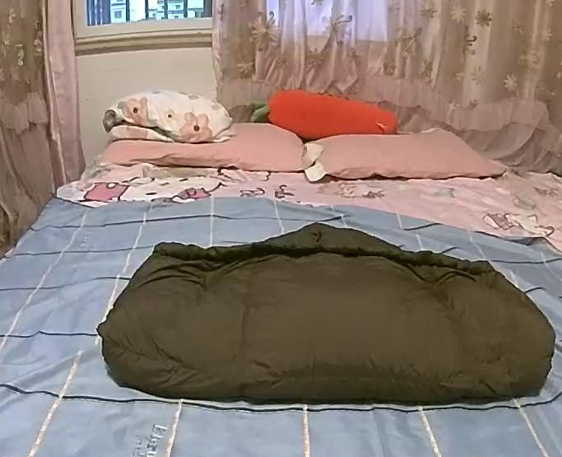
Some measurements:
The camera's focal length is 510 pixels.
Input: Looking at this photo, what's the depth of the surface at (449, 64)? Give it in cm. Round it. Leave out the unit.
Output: 193
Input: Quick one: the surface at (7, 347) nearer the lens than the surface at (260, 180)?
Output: yes
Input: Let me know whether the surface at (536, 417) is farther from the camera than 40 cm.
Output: yes
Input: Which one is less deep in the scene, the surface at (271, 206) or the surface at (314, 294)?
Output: surface at (314, 294)
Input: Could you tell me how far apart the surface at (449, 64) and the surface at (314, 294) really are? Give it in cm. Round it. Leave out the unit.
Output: 160
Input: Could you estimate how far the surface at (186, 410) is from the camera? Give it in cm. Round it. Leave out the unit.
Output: 58
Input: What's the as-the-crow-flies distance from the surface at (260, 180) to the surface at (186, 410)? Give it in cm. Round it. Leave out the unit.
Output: 104
